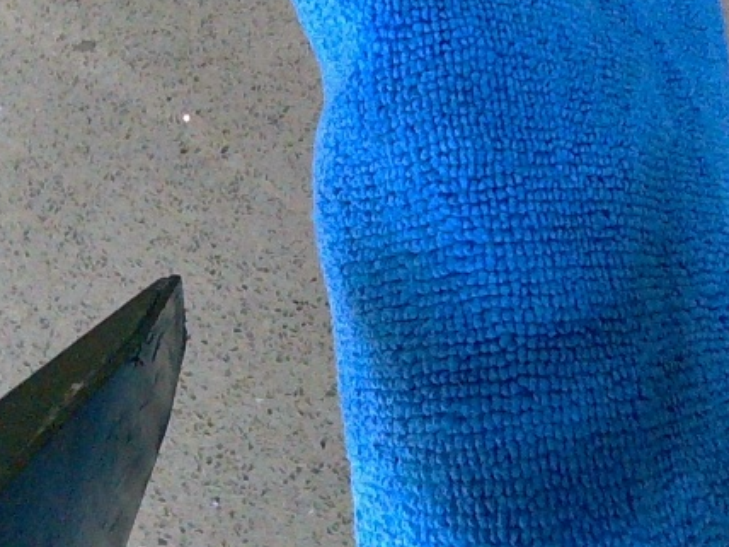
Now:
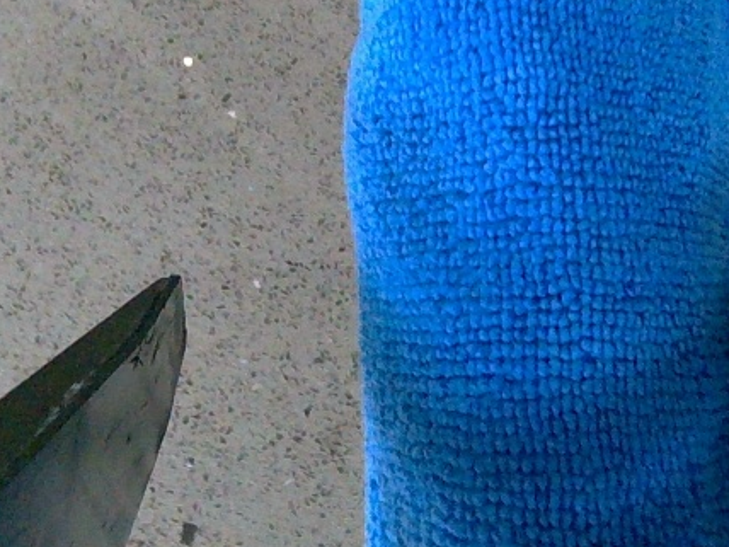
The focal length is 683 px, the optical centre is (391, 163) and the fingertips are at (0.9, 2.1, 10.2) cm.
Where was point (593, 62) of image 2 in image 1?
[516, 129]
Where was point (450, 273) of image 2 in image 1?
[404, 325]
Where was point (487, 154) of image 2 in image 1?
[429, 218]
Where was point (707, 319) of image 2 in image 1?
[642, 347]
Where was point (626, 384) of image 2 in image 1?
[562, 413]
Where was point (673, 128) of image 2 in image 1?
[596, 178]
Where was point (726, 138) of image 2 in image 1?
[660, 175]
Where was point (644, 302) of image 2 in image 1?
[575, 338]
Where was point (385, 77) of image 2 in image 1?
[340, 154]
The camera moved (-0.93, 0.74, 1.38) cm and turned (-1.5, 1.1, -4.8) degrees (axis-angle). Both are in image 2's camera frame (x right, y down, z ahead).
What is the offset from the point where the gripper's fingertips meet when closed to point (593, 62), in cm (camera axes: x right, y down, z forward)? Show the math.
In image 1: (516, 129)
Lens distortion: small
Corrected for the turn = (516, 129) rotated by (1.5, -1.1, 4.8) degrees = (506, 121)
Parallax in x = 506 − 593 = -87 px
Pixels from centre = 506 − 391 = 115 px
Depth = (focal length × move right − pixels from centre × move ahead) / parallax = (683 × (-0.93) − 115 × 1.38) / (-87) = (-635.19 − 158.7) / (-87) = -793.89 / (-87) = 9.1 cm
Right of the camera = (x − centre x) × depth / focal length = (593 − 391) × 9.1 / 683 = 2.7 cm
Down from the camera = (y − centre y) × depth / focal length = (62 − 163) × 9.1 / 683 = -1.3 cm
Offset = (right, down, depth) − fingertips = (2.7, -1.3, 9.1) − (0.9, 2.1, 10.2) = (1.8, -3.4, -1.1) cm
Would closing now pinch that exact spot? no
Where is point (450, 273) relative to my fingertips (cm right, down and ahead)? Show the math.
In image 1: (404, 325)
Lens distortion: small
Corrected for the turn = (404, 325) rotated by (1.5, -1.1, 4.8) degrees = (378, 306)
Parallax in x = 378 − 450 = -72 px
Pixels from centre = 378 − 391 = -13 px
Depth = (focal length × move right − pixels from centre × move ahead) / parallax = (683 × (-0.93) − (-13) × 1.38) / (-72) = (-635.19 − (-17.94)) / (-72) = -617.25 / (-72) = 8.6 cm
Right of the camera = (x − centre x) × depth / focal length = (450 − 391) × 8.6 / 683 = 0.7 cm
Down from the camera = (y − centre y) × depth / focal length = (273 − 163) × 8.6 / 683 = 1.4 cm
Offset = (right, down, depth) − fingertips = (0.7, 1.4, 8.6) − (0.9, 2.1, 10.2) = (-0.2, -0.7, -1.6) cm
Would closing now pinch that exact spot? maybe
